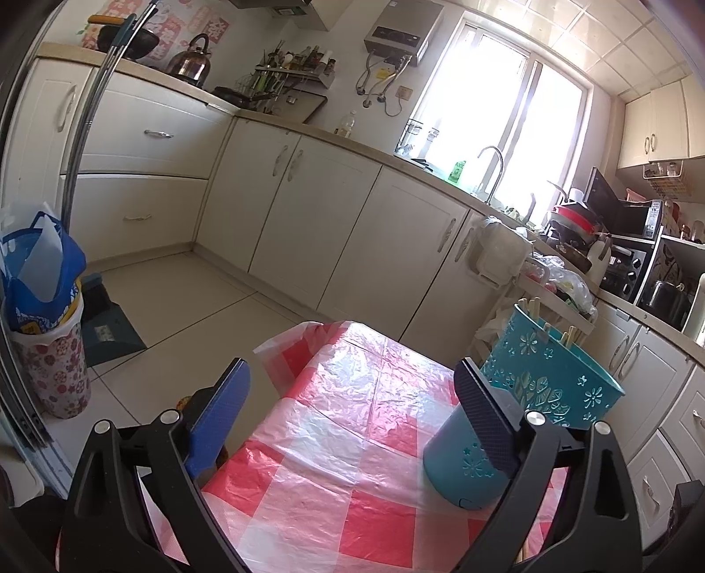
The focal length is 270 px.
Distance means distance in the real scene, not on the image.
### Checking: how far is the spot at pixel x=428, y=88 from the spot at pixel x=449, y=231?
About 112.8cm apart.

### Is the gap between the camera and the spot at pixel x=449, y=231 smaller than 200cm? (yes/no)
yes

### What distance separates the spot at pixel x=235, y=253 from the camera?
I'd estimate 119.9cm.

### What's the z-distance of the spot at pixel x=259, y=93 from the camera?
It's roughly 130.2cm from the lens.

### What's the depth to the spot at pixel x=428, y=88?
It's 134.1cm away.

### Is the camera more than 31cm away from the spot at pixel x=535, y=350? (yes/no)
no

